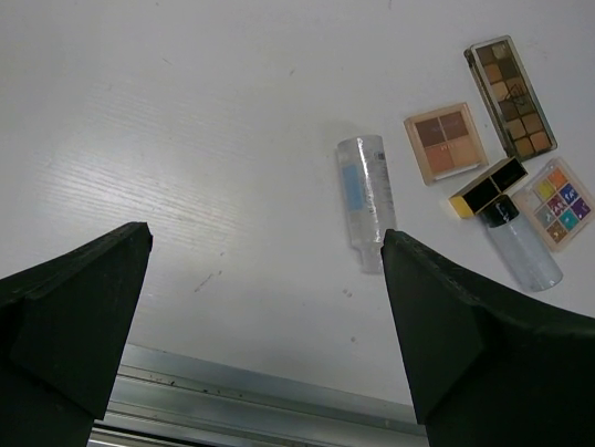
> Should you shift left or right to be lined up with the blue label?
right
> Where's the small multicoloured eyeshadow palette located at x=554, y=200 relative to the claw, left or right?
right
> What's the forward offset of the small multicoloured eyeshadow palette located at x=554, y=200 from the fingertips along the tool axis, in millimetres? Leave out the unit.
187
